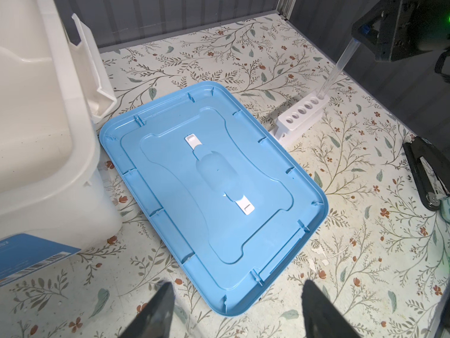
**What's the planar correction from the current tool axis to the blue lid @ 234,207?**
0.1 inches left, 3.5 inches down.

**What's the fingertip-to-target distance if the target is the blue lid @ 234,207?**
About 8.6 inches.

